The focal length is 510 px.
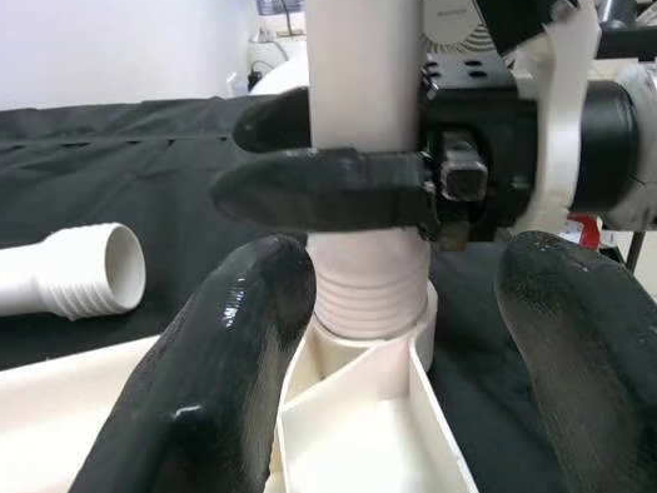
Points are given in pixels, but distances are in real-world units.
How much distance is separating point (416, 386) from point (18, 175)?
43.2cm

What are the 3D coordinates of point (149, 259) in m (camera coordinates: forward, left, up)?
(0.337, 0.115, -0.008)

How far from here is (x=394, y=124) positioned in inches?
5.97

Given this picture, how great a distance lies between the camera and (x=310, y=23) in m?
0.146

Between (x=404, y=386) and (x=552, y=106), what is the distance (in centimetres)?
13.8

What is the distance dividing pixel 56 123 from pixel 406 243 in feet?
1.790

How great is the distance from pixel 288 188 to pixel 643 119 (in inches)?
4.29

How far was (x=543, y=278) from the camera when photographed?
80 millimetres

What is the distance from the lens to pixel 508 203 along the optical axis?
15.5 cm

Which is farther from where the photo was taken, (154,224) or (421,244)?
(154,224)

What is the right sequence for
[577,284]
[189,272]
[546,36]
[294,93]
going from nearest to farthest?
[577,284] < [546,36] < [294,93] < [189,272]

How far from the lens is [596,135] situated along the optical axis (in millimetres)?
148

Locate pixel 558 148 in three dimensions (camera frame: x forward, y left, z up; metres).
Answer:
(0.142, -0.067, 0.028)

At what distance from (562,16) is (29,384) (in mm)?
272

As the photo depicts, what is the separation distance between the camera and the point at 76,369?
10.09 inches

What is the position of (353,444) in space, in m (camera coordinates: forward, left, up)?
(0.215, -0.011, -0.083)

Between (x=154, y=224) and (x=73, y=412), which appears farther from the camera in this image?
(x=154, y=224)

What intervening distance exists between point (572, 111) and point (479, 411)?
140mm

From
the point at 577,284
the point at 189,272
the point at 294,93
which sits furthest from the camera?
the point at 189,272

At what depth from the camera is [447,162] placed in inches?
5.46

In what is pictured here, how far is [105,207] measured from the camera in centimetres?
40.8

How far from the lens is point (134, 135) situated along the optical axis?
0.532m

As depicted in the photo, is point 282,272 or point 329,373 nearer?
point 282,272
